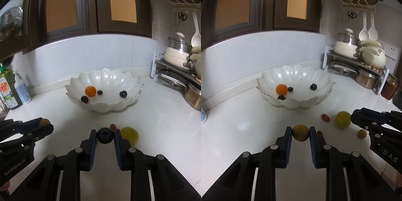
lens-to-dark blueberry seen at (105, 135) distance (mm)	112
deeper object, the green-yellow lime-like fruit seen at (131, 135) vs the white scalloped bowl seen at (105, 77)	white scalloped bowl
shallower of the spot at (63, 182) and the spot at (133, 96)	spot at (63, 182)
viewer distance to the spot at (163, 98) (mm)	347
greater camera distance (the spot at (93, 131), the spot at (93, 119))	spot at (93, 119)
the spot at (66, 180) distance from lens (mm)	40
